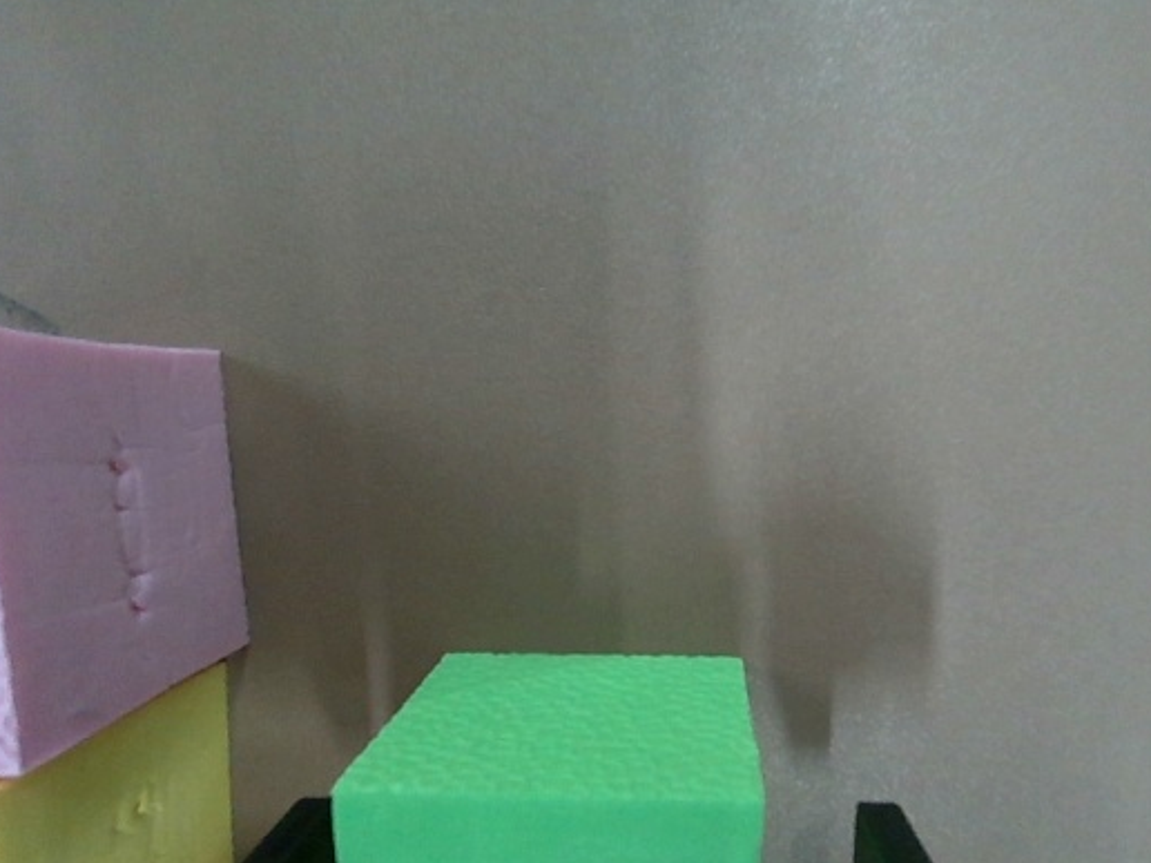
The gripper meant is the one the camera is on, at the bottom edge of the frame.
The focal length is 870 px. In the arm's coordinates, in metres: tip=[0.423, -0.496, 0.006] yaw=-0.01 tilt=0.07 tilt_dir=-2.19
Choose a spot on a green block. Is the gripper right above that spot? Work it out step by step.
Green block: pixel (549, 859)
Where the gripper would land: (599, 851)
Offset right in the picture: about -0.001 m
Offset up in the picture: about 0.024 m
Picture right, in the arm's axes = (cos(yaw), sin(yaw)) = (cos(-0.01), sin(-0.01)) = (1.000, -0.010)
Picture up, in the arm's axes = (-sin(yaw), cos(yaw)) = (0.010, 1.000)
Move = offset right * picture right + offset up * picture up = -0.001 * (1.000, -0.010) + 0.024 * (0.010, 1.000) = (-0.001, 0.024) m
Target = tip + move = (0.423, -0.496) + (-0.001, 0.024) = (0.422, -0.472) m
Length of the move = sqrt((-0.001)^2 + 0.024^2) = 0.024 m
Lined up (within 0.02 m)? 0.024 >= 0.02, so no
